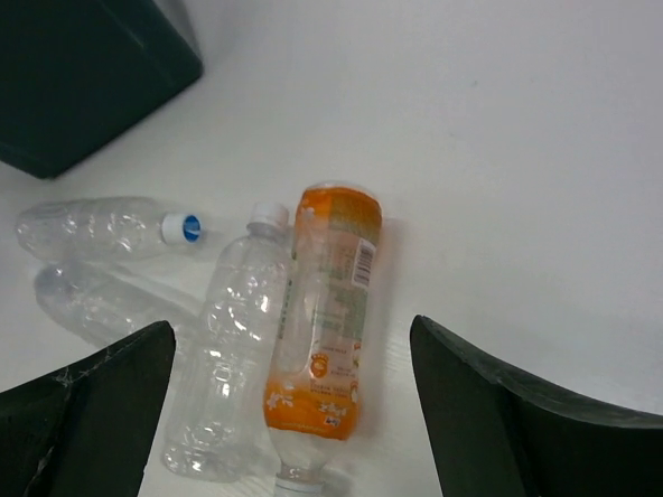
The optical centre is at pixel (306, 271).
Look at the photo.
Compute the position of the bottle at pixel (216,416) relative to the camera in centimeters. Axis convention: x right, y forward, z up.
(-6.5, 31.7, -10.4)
